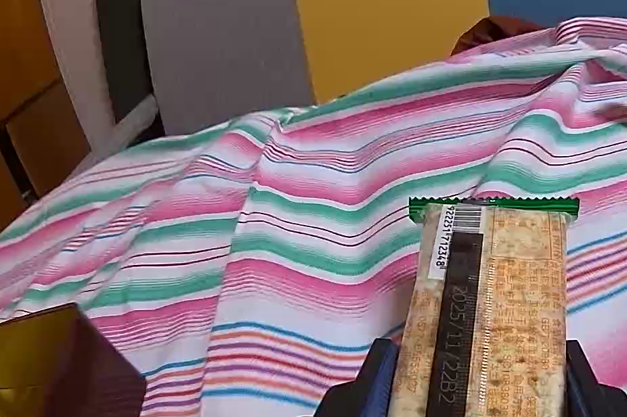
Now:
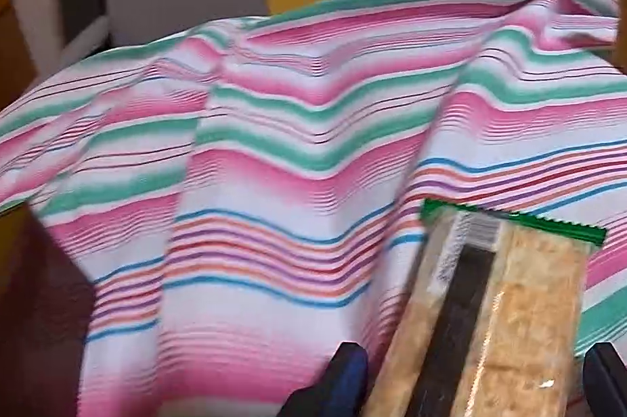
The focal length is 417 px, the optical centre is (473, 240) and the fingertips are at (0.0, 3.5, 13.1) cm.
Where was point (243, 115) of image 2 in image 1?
[277, 221]
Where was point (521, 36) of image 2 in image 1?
[548, 120]
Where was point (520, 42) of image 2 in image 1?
[548, 126]
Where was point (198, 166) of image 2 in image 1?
[233, 275]
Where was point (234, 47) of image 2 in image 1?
[272, 143]
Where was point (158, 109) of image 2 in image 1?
[200, 208]
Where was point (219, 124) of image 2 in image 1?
[254, 232]
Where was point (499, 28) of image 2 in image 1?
[527, 112]
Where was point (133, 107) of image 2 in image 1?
[177, 204]
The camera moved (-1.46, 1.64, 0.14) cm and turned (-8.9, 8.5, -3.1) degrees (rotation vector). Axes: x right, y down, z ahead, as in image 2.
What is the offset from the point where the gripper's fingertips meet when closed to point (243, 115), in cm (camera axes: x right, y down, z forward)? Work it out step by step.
In image 1: (277, 221)
Lens distortion: too large to triangulate
Estimated depth ≈ 18.2 cm
Right of the camera ≈ -11.7 cm
Down from the camera ≈ -6.4 cm
From the fingertips = (right, down, depth) - fingertips = (-11.7, -6.4, 18.2) - (0.0, 3.5, 13.1) = (-11.7, -9.9, 5.1) cm
Would the fingertips close on that exact spot? no
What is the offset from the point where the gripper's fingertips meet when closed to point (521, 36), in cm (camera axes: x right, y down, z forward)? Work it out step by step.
In image 1: (548, 120)
Lens distortion: significant, but it mostly cancels in the depth
Corrected for the turn = (548, 120) rotated by (8.9, -8.5, 3.1) degrees = (496, 52)
Disparity in x = 496 - 521 = -25 px
Pixels from centre = 496 - 473 = 23 px
Depth = (focal length * move right - pixels from centre * move ahead) / disparity = (417 * (-1.46) - 23 * 0.14) / (-25) = (-608.82 - 3.22) / (-25) = -612.04 / (-25) = 24.5 cm
Right of the camera ≈ 3.1 cm
Down from the camera ≈ -13.2 cm
From the fingertips = (right, down, depth) - fingertips = (3.1, -13.2, 24.5) - (0.0, 3.5, 13.1) = (3.1, -16.7, 11.4) cm
Would the fingertips close on that exact spot? no
